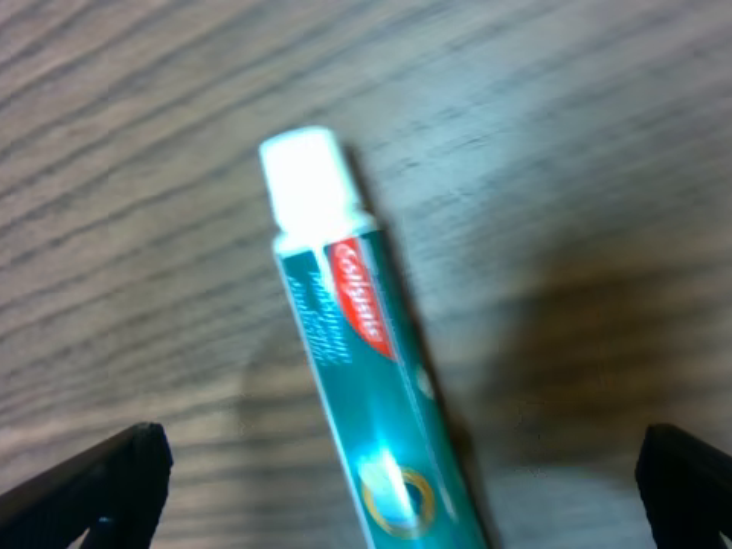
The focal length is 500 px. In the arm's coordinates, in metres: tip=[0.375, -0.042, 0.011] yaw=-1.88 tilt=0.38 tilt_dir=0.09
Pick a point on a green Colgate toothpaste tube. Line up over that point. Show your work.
Green Colgate toothpaste tube: pixel (417, 510)
Where the gripper would land: (398, 447)
Offset right in the picture ≈ 0.004 m
Offset up in the picture ≈ -0.012 m
Picture right, in the arm's axes = (cos(yaw), sin(yaw)) = (cos(-1.88), sin(-1.88)) = (-0.304, -0.953)
Picture up, in the arm's axes = (-sin(yaw), cos(yaw)) = (0.953, -0.304)
Move = offset right · picture right + offset up · picture up = 0.004 · (-0.304, -0.953) + (-0.012) · (0.953, -0.304) = (-0.013, 0.000) m
Target = tip + move = (0.375, -0.042) + (-0.013, 0.000) = (0.362, -0.042) m
Length of the move = √((-0.013)² + 0.000²) = 0.013 m
Already lined up (within 0.02 m)? 0.013 < 0.02, so yes
